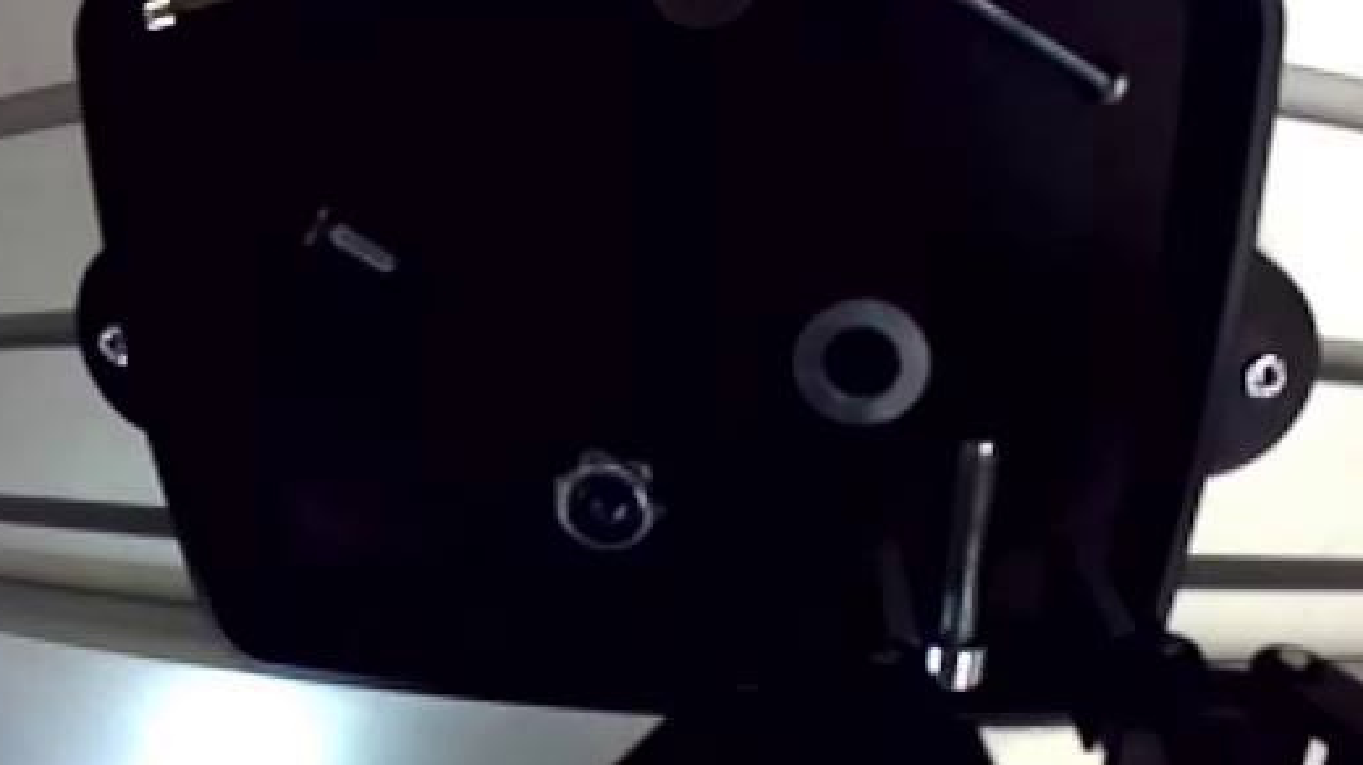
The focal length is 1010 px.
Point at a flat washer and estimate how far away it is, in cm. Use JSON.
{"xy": [861, 360], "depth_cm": 17.0}
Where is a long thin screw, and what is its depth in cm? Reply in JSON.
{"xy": [1036, 37], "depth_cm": 14.1}
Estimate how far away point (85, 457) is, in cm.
19.4
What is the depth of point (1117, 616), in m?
0.15
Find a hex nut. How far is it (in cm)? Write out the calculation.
Location: (606, 499)
Opposite edges: (553, 490), (657, 516)
Span in the image = √((657 - 553)² + (516 - 490)²) = 107 px
Real span ≈ 2.0 cm
Distance = focal length × real span / span in the image = 1010 × 2.0 / 107 = 18.9 cm
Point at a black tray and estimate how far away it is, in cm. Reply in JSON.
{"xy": [486, 294], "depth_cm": 16.4}
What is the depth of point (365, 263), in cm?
16.0
